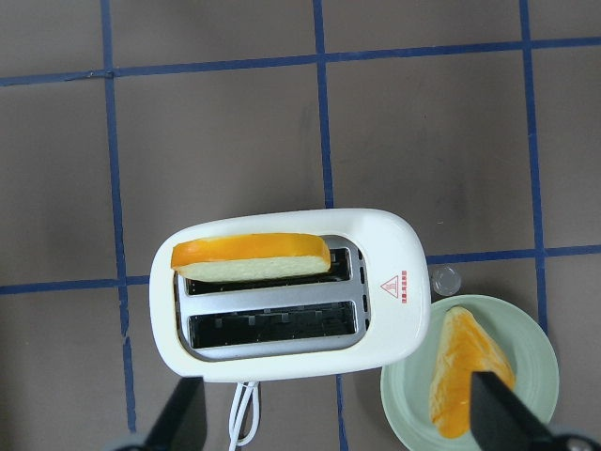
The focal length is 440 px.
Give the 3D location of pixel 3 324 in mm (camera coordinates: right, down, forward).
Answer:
(-351, 116, 509)

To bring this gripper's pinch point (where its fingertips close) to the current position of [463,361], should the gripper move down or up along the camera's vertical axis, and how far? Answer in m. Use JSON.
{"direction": "down", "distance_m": 0.085}

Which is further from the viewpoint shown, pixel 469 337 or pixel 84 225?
pixel 84 225

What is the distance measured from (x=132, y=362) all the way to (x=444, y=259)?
38.1cm

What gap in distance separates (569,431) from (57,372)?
602 mm

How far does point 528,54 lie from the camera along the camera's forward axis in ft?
1.64

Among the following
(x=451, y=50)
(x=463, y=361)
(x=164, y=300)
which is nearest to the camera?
(x=164, y=300)

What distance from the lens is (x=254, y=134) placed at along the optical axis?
50.1 cm

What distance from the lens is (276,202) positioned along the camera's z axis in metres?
0.50

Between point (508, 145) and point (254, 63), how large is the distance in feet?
1.00

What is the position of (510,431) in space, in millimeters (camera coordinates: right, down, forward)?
(56, 56, 118)

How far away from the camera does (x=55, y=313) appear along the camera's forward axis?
1.668 ft

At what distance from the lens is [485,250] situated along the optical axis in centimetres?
50.2

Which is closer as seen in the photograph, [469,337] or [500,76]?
[469,337]

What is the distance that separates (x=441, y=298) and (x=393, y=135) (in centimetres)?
19.5

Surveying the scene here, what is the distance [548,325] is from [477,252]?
0.391ft

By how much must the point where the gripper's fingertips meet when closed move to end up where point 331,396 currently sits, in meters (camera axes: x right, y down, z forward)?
(0.021, 0.139, 0.345)

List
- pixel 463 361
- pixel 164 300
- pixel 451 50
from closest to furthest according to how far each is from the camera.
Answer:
pixel 164 300 → pixel 463 361 → pixel 451 50

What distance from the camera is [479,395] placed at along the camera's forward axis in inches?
5.44

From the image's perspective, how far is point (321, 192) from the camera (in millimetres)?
502

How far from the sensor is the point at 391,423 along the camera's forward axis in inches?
18.78

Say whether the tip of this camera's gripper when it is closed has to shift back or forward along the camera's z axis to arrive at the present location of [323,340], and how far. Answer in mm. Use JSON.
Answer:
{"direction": "forward", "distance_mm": 180}

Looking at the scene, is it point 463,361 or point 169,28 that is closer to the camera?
point 463,361

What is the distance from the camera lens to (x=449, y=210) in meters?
0.50

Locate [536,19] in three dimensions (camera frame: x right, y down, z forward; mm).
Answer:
(268, -236, 497)

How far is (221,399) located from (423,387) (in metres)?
0.23

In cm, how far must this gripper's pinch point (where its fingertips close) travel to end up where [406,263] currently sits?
19.2
